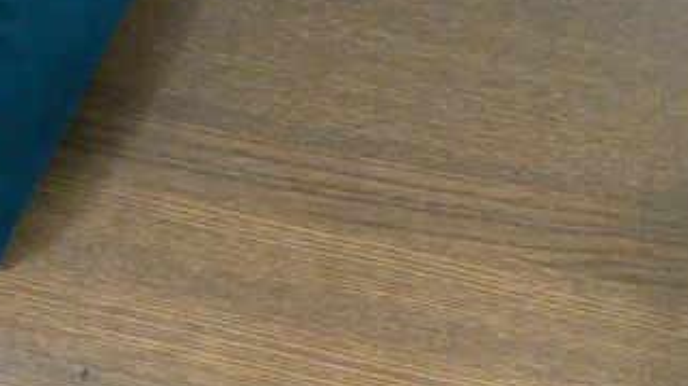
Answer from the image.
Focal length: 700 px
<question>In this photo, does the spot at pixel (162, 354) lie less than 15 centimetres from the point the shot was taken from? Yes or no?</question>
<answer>No.</answer>
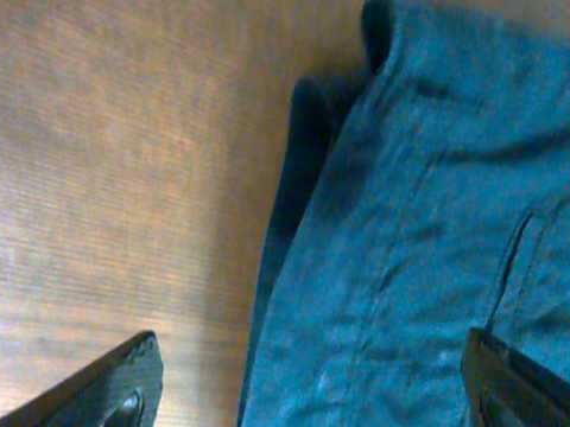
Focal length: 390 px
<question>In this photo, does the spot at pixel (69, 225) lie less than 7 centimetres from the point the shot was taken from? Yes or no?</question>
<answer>No.</answer>
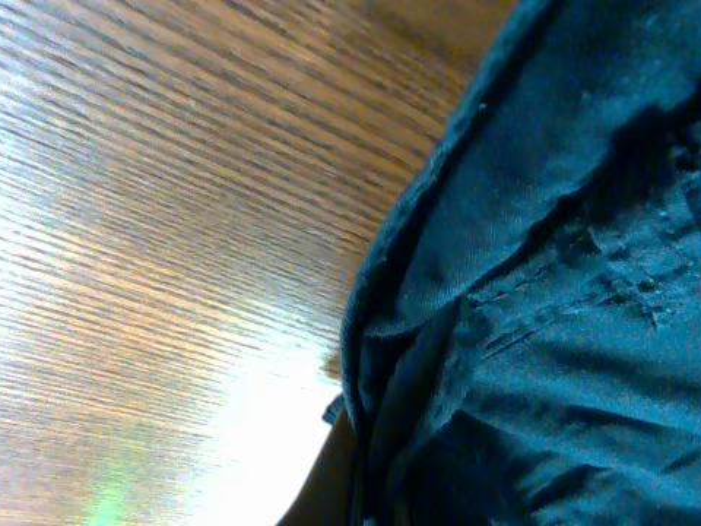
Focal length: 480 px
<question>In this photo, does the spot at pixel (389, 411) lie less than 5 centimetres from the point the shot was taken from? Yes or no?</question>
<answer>No.</answer>
